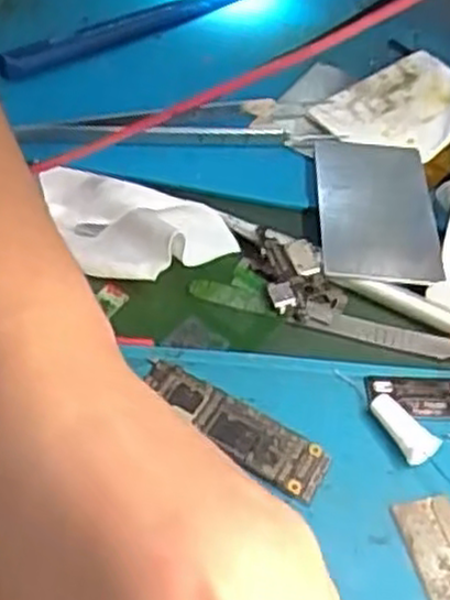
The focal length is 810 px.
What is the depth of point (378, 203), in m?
0.323
